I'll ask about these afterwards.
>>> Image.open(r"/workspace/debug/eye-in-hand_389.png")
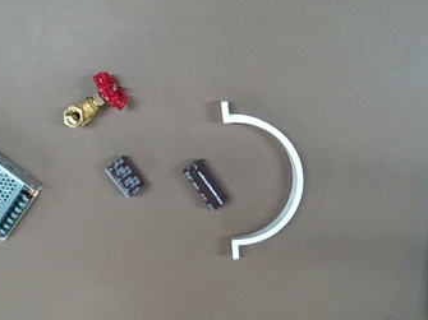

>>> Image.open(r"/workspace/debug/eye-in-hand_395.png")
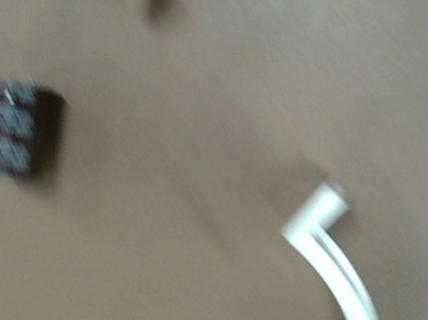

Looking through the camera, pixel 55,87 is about 0.247 meters away.
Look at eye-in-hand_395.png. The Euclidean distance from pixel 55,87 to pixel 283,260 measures 0.140 meters.
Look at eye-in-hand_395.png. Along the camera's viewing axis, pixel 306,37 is 0.213 meters out.
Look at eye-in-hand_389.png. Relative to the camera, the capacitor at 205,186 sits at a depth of 0.611 meters.
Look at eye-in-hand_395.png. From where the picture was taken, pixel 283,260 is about 0.220 meters away.
